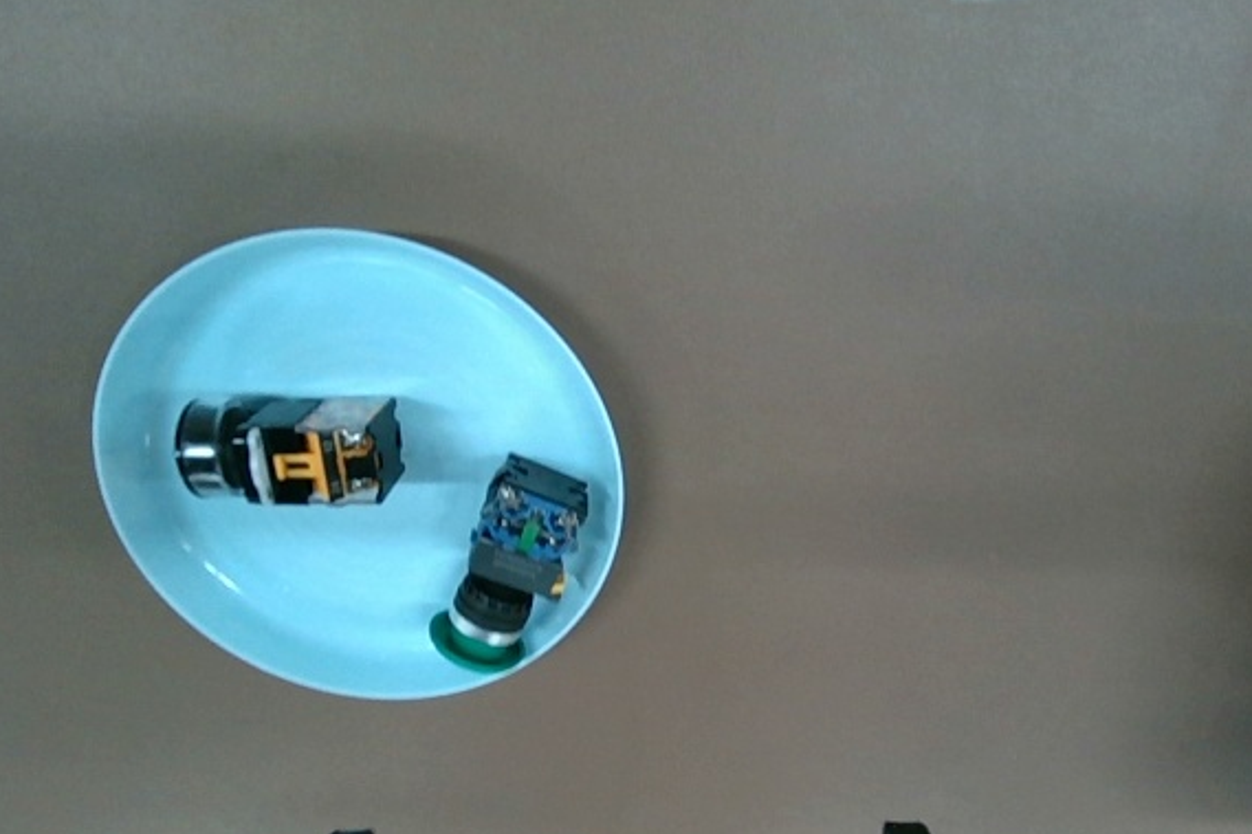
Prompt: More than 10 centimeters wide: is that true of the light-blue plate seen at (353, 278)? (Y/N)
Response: Y

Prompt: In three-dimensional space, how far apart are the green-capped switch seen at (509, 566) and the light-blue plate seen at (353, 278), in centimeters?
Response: Taking depth into account, the green-capped switch seen at (509, 566) and the light-blue plate seen at (353, 278) are 11.4 centimeters apart.

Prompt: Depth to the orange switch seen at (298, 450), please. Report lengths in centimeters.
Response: The orange switch seen at (298, 450) lies at roughly 28.2 centimeters from the camera.

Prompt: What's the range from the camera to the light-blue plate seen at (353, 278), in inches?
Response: Along the camera's viewing axis, the light-blue plate seen at (353, 278) is 11.5 inches out.

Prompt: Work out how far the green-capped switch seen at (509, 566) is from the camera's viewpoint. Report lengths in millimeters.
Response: The range from the camera to the green-capped switch seen at (509, 566) is 312 millimeters.

